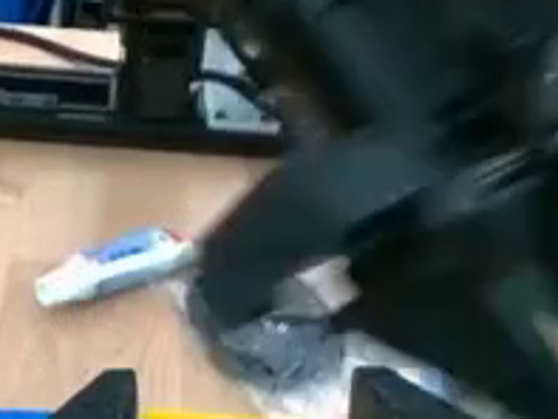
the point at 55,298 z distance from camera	45.6 cm.
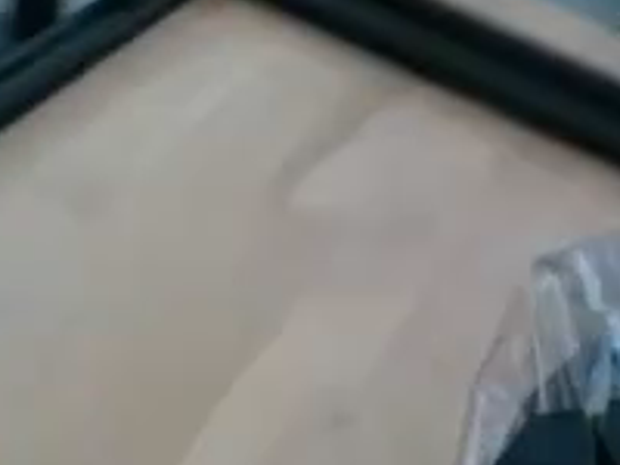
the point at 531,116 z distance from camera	59.0 cm.
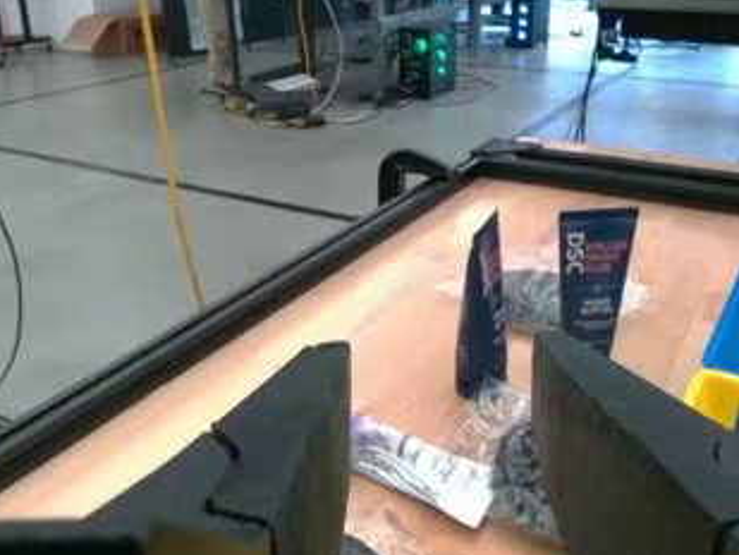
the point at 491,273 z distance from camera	41.2 cm.
